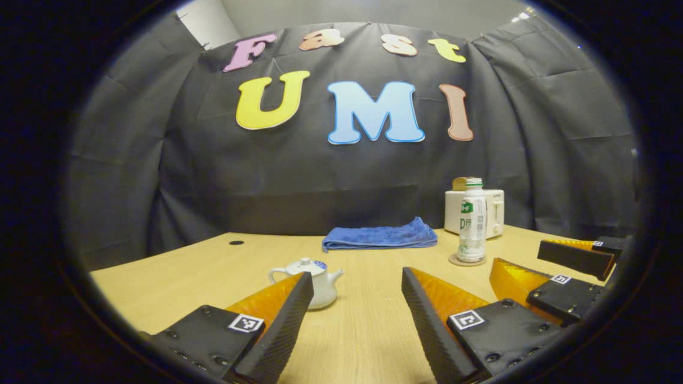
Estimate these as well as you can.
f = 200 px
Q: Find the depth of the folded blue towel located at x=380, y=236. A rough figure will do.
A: 59 cm.
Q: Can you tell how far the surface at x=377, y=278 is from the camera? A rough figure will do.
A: 36 cm.
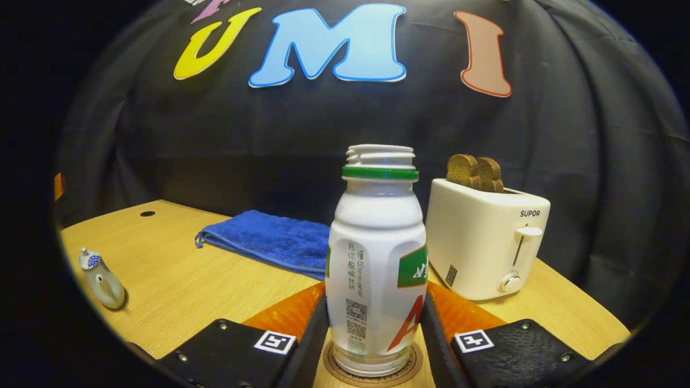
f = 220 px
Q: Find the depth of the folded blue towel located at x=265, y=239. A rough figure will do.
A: 36 cm.
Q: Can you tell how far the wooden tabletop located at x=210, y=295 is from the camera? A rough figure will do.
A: 22 cm.
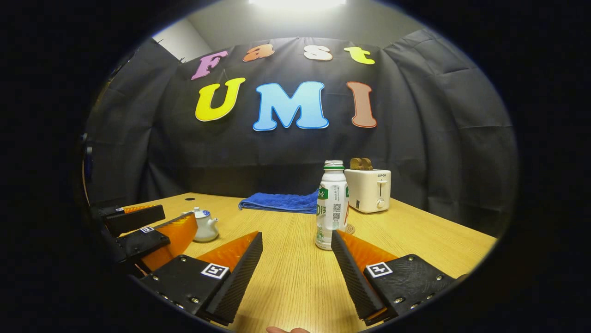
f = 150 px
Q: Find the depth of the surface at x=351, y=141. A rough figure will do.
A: 65 cm.
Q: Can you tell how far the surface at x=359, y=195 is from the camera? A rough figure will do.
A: 47 cm.
